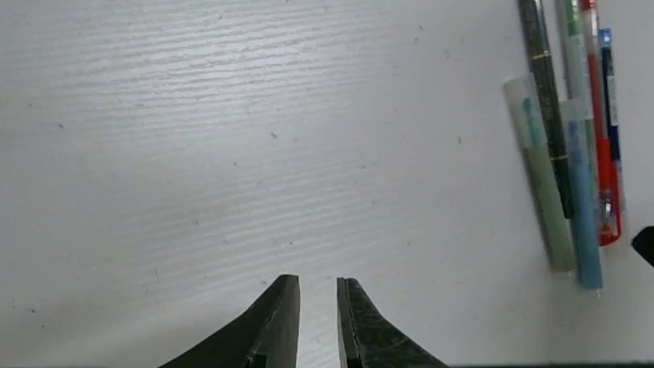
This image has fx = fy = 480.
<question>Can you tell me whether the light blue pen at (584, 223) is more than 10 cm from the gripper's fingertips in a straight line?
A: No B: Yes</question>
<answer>B</answer>
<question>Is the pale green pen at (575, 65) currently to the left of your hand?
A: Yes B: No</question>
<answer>B</answer>
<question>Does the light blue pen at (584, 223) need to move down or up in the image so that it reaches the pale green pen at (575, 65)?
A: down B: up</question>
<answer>B</answer>
